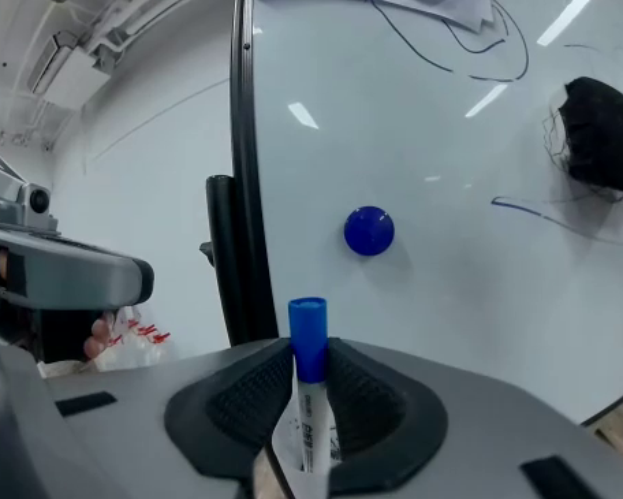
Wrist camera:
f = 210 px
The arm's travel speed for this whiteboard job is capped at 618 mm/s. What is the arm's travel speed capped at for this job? The arm's travel speed is capped at 618 mm/s.
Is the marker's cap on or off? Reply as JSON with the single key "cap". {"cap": "on"}
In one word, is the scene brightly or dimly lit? Brightly
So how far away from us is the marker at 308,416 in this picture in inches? About 4 inches.
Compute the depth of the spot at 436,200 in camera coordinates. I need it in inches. About 4 inches.
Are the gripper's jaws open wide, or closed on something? Closed on something
